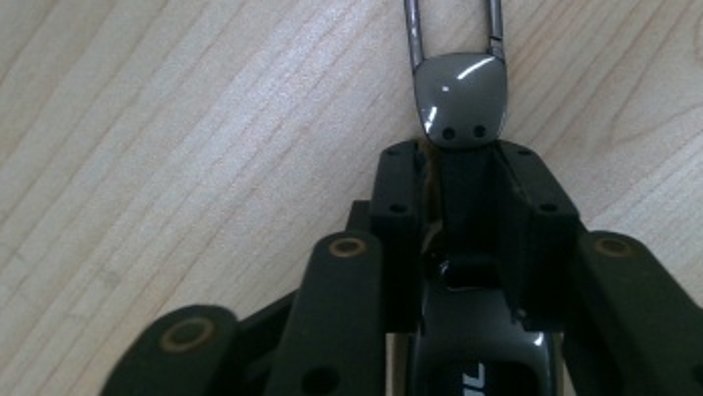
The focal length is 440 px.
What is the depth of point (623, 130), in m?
0.11
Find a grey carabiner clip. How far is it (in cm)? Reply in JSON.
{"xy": [459, 77], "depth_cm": 8.4}
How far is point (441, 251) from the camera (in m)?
0.09
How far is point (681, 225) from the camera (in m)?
0.11
